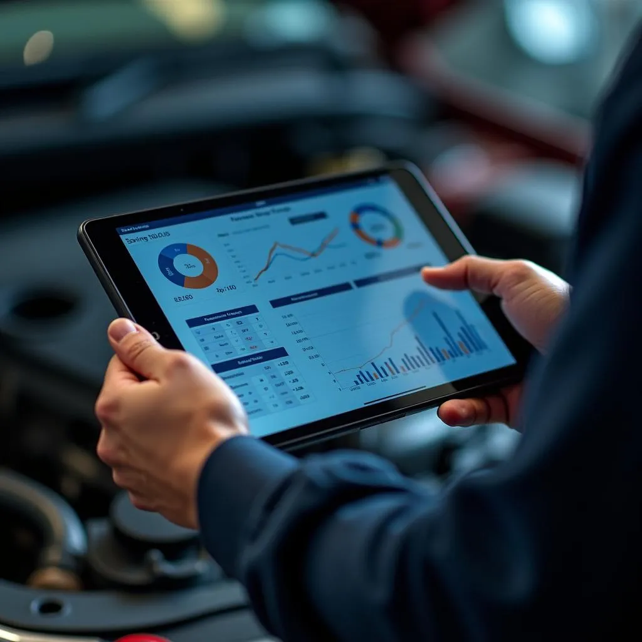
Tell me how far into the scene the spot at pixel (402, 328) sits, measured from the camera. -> Approximately 99.4 cm.
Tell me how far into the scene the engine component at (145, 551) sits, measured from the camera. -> Approximately 105.0 cm.
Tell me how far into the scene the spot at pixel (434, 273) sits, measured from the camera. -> Approximately 102.4 cm.
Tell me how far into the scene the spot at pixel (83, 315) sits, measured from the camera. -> Approximately 133.4 cm.
